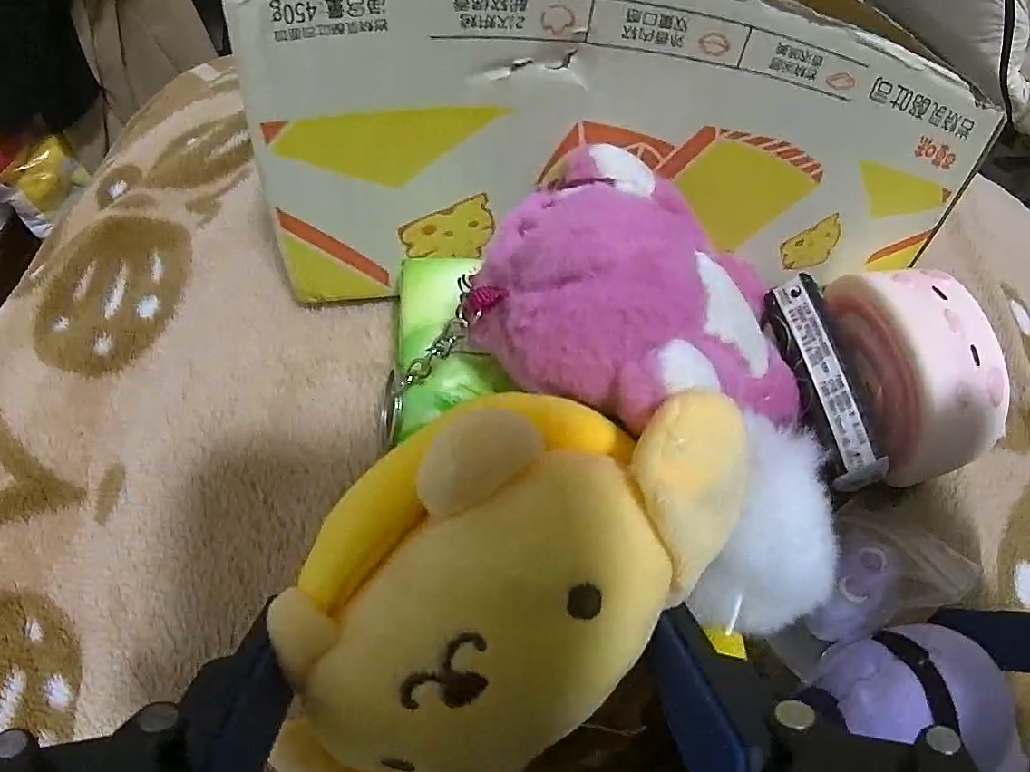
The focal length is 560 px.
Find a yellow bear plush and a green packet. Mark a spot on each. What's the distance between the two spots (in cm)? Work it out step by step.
Yellow bear plush: at (490, 580), depth ≈ 8.2 cm
Green packet: at (430, 290), depth ≈ 14.5 cm
Gap in the image plane ≈ 6.4 cm
Depth gap = 14.5 − 8.2 = 6.3 cm
Distance = √(gap in the image plane² + depth gap²) = √(6.4² + 6.3²) = 9.0 cm
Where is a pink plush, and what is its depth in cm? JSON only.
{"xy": [617, 310], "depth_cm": 9.2}
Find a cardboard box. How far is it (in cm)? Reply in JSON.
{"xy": [420, 61], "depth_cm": 10.3}
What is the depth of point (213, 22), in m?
0.642
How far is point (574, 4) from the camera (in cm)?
9.1
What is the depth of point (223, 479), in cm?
15.7
